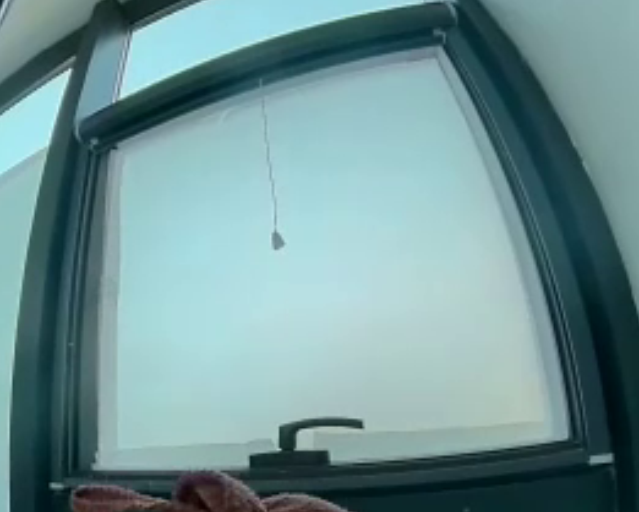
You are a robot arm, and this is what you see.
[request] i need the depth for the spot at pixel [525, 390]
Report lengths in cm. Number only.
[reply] 48.9
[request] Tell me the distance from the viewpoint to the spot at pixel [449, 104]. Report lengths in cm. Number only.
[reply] 73.1
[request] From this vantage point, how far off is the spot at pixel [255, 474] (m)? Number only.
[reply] 0.435
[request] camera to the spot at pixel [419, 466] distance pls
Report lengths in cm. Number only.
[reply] 40.9
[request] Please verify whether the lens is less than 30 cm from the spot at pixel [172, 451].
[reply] No
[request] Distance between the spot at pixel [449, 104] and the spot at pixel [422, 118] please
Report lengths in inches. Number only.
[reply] 2.6
